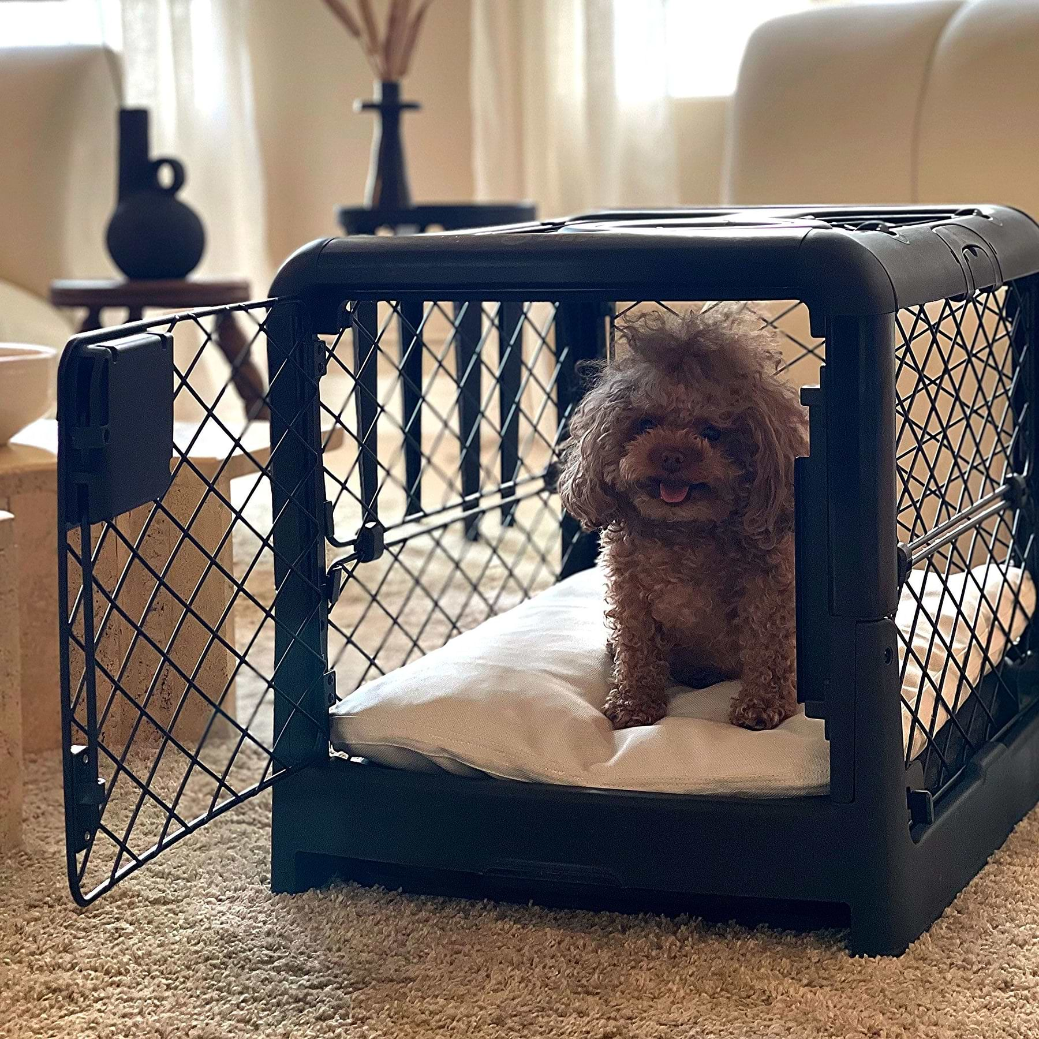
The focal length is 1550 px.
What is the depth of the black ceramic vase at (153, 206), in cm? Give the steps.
Edges: (144, 108), (144, 279)
Actual size ≈ 27.3 cm
Size in pixels = 279 - 108 = 171 px
Distance from the camera = focal length · actual size / size in pixels = 1550 · 27.3 / 171 = 247.5 cm
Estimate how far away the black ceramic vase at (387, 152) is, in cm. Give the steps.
Edges: (387, 80), (387, 208)
Actual size ≈ 22.2 cm
Size in pixels = 208 - 80 = 128 px
Distance from the camera = focal length · actual size / size in pixels = 1550 · 22.2 / 128 = 268.8 cm
